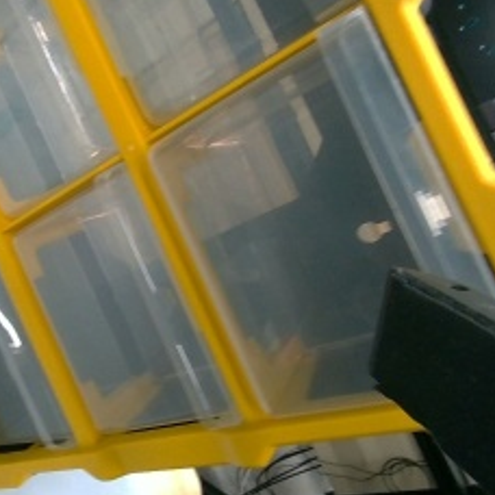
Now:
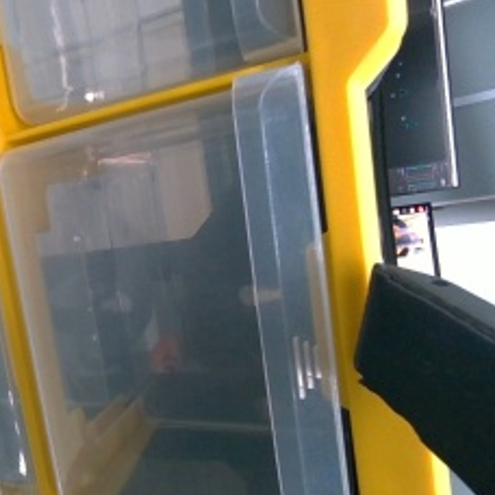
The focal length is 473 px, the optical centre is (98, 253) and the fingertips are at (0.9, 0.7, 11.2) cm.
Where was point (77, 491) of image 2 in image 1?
[276, 392]
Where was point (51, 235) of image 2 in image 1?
[199, 211]
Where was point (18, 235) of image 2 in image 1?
[180, 214]
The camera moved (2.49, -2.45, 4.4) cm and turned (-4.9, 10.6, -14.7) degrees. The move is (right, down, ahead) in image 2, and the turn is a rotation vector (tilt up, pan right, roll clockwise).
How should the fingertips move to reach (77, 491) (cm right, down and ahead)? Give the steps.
Match in image 1: (276, 392)
Lens distortion: small
Corrected for the turn = (276, 392) rotated by (4.9, -10.6, 14.7) degrees = (147, 371)
Parallax in y = 371 − 491 = -120 px
Pixels from centre = 371 − 253 = 118 px
Depth = (focal length × move down − pixels from centre × move ahead) ÷ parallax = (473 × (-2.45) − 118 × 4.4) ÷ (-120) = (-1158.85 − 519.2) ÷ (-120) = -1678.05 ÷ (-120) = 14.0 cm
Right of the camera = (x − centre x) × depth ÷ focal length = (77 − 98) × 14.0 ÷ 473 = -0.6 cm
Down from the camera = (y − centre y) × depth ÷ focal length = (491 − 253) × 14.0 ÷ 473 = 7.0 cm
Offset = (right, down, depth) − fingertips = (-0.6, 7.0, 14.0) − (0.9, 0.7, 11.2) = (-1.5, 6.3, 2.8) cm
Between the fingers? no
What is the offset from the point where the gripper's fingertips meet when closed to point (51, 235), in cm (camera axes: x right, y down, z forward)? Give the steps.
Match in image 1: (199, 211)
Lens distortion: small
Corrected for the turn = (199, 211) rotated by (4.9, -10.6, 14.7) degrees = (124, 187)
Parallax in x = 124 − 51 = 73 px
Pixels from centre = 124 − 98 = 26 px
Depth = (focal length × move right − pixels from centre × move ahead) ÷ parallax = (473 × 2.49 − 26 × 4.4) ÷ 73 = (1177.77 − 114.4) ÷ 73 = 1063.37 ÷ 73 = 14.6 cm
Right of the camera = (x − centre x) × depth ÷ focal length = (51 − 98) × 14.6 ÷ 473 = -1.5 cm
Down from the camera = (y − centre y) × depth ÷ focal length = (235 − 253) × 14.6 ÷ 473 = -0.6 cm
Offset = (right, down, depth) − fingertips = (-1.5, -0.6, 14.6) − (0.9, 0.7, 11.2) = (-2.4, -1.3, 3.4) cm
Between the fingers? no
